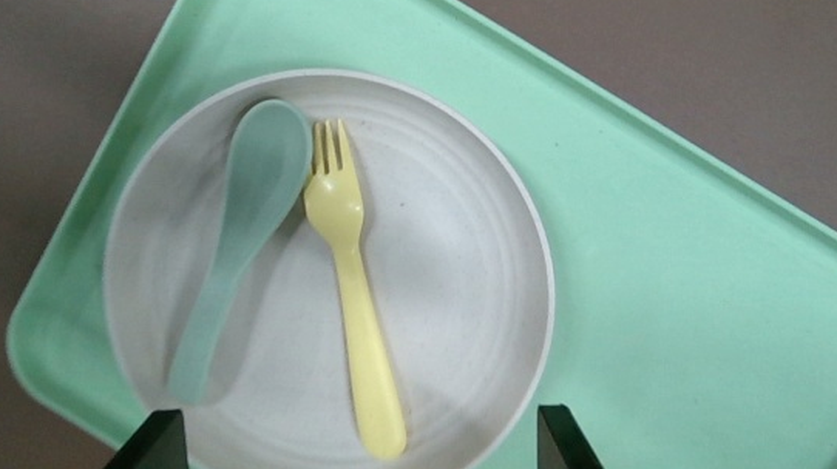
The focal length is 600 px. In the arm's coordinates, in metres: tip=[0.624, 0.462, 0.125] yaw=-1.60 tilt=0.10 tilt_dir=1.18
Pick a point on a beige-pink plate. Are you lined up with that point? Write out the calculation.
Beige-pink plate: at (459, 292)
Where the gripper would land: (399, 308)
Error right in the picture ≈ 0.028 m
Error up in the picture ≈ 0.008 m
Picture right, in the arm's axes = (cos(yaw), sin(yaw)) = (cos(-1.60), sin(-1.60)) = (-0.029, -1.000)
Picture up, in the arm's axes = (-sin(yaw), cos(yaw)) = (1.000, -0.029)
Move = error right × picture right + error up × picture up = 0.028 × (-0.029, -1.000) + 0.008 × (1.000, -0.029) = (0.007, -0.028) m
New position = tip + move = (0.624, 0.462) + (0.007, -0.028) = (0.631, 0.434) m
Distance to move = √(0.007² + (-0.028)²) = 0.029 m
Lined up (within 0.02 m)? 0.029 ≥ 0.02, so no
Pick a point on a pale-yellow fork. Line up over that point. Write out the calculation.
Pale-yellow fork: at (351, 292)
Where the gripper would land: (399, 308)
Error right in the picture ≈ -0.020 m
Error up in the picture ≈ 0.010 m
Picture right, in the arm's axes = (cos(yaw), sin(yaw)) = (cos(-1.60), sin(-1.60)) = (-0.029, -1.000)
Picture up, in the arm's axes = (-sin(yaw), cos(yaw)) = (1.000, -0.029)
Move = error right × picture right + error up × picture up = -0.020 × (-0.029, -1.000) + 0.010 × (1.000, -0.029) = (0.011, 0.020) m
New position = tip + move = (0.624, 0.462) + (0.011, 0.020) = (0.635, 0.482) m
Distance to move = √(0.011² + 0.020²) = 0.023 m
Lined up already (within 0.02 m)? 0.023 ≥ 0.02, so no
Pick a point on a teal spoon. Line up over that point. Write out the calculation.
Teal spoon: at (237, 230)
Where the gripper would land: (399, 308)
Error right in the picture ≈ -0.069 m
Error up in the picture ≈ 0.039 m
Picture right, in the arm's axes = (cos(yaw), sin(yaw)) = (cos(-1.60), sin(-1.60)) = (-0.029, -1.000)
Picture up, in the arm's axes = (-sin(yaw), cos(yaw)) = (1.000, -0.029)
Move = error right × picture right + error up × picture up = -0.069 × (-0.029, -1.000) + 0.039 × (1.000, -0.029) = (0.041, 0.068) m
New position = tip + move = (0.624, 0.462) + (0.041, 0.068) = (0.665, 0.530) m
Distance to move = √(0.041² + 0.068²) = 0.079 m
Lined up already (within 0.02 m)? 0.079 ≥ 0.02, so no
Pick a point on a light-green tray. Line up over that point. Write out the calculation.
Light-green tray: at (677, 292)
Where the gripper would land: (399, 308)
Error right in the picture ≈ 0.127 m
Error up in the picture ≈ 0.008 m
Picture right, in the arm's axes = (cos(yaw), sin(yaw)) = (cos(-1.60), sin(-1.60)) = (-0.029, -1.000)
Picture up, in the arm's axes = (-sin(yaw), cos(yaw)) = (1.000, -0.029)
Move = error right × picture right + error up × picture up = 0.127 × (-0.029, -1.000) + 0.008 × (1.000, -0.029) = (0.004, -0.127) m
New position = tip + move = (0.624, 0.462) + (0.004, -0.127) = (0.628, 0.335) m
Distance to move = √(0.004² + (-0.127)²) = 0.127 m
Lined up already (within 0.02 m)? 0.127 ≥ 0.02, so no
